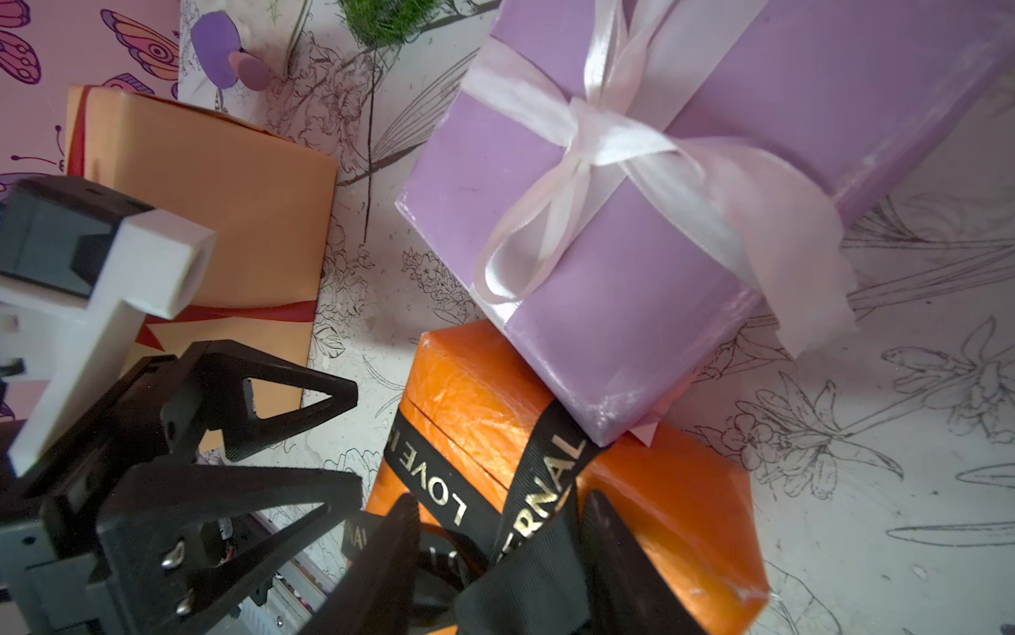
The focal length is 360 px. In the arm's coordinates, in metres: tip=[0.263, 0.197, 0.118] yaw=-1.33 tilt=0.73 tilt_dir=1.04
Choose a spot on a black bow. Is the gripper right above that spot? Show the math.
Black bow: at (521, 589)
Going straight down, the gripper lands at: (547, 474)
Gap right in the picture: about -0.002 m
Gap up in the picture: about -0.028 m
Picture right, in the arm's axes = (cos(yaw), sin(yaw)) = (cos(-1.33), sin(-1.33)) = (0.238, -0.971)
Picture up, in the arm's axes = (-sin(yaw), cos(yaw)) = (0.971, 0.238)
Move = gap right * picture right + gap up * picture up = -0.002 * (0.238, -0.971) + (-0.028) * (0.971, 0.238) = (-0.028, -0.005) m
Goal = tip + move = (0.263, 0.197) + (-0.028, -0.005) = (0.235, 0.192) m
Distance to move = sqrt((-0.028)^2 + (-0.005)^2) = 0.028 m
Lined up (within 0.02 m)? 0.028 >= 0.02, so no
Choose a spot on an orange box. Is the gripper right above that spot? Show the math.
Orange box: at (676, 494)
Going straight down, the gripper lands at: (547, 474)
Gap right in the picture: about 0.037 m
Gap up in the picture: about -0.003 m
Picture right, in the arm's axes = (cos(yaw), sin(yaw)) = (cos(-1.33), sin(-1.33)) = (0.238, -0.971)
Picture up, in the arm's axes = (-sin(yaw), cos(yaw)) = (0.971, 0.238)
Move = gap right * picture right + gap up * picture up = 0.037 * (0.238, -0.971) + (-0.003) * (0.971, 0.238) = (0.006, -0.037) m
Goal = tip + move = (0.263, 0.197) + (0.006, -0.037) = (0.269, 0.160) m
Distance to move = sqrt(0.006^2 + (-0.037)^2) = 0.037 m
Lined up (within 0.02 m)? 0.037 >= 0.02, so no
